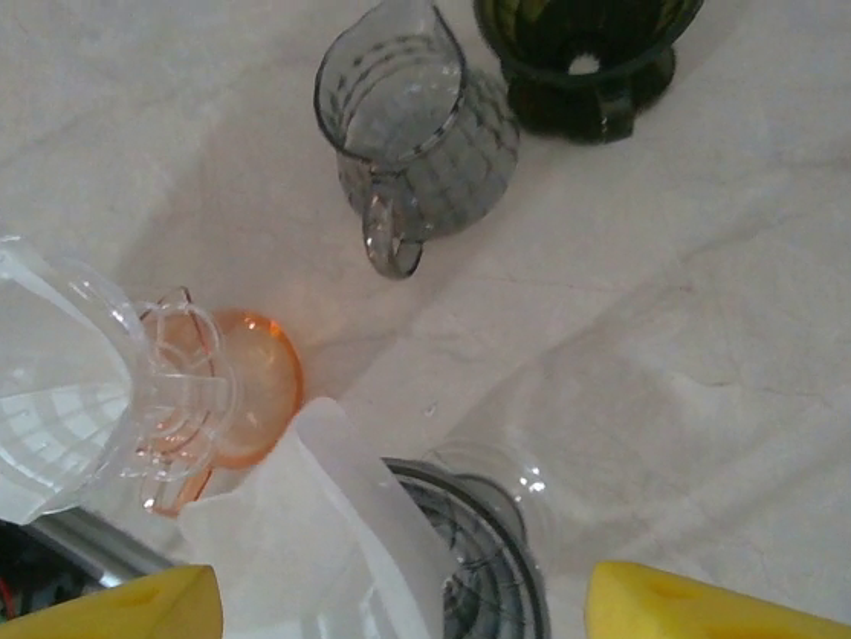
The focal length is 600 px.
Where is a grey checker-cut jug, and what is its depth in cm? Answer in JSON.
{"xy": [413, 115], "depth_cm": 35.8}
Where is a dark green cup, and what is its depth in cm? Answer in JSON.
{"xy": [581, 46], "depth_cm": 33.2}
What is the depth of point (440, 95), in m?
0.346
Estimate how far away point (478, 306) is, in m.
0.361
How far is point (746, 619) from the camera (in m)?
0.071
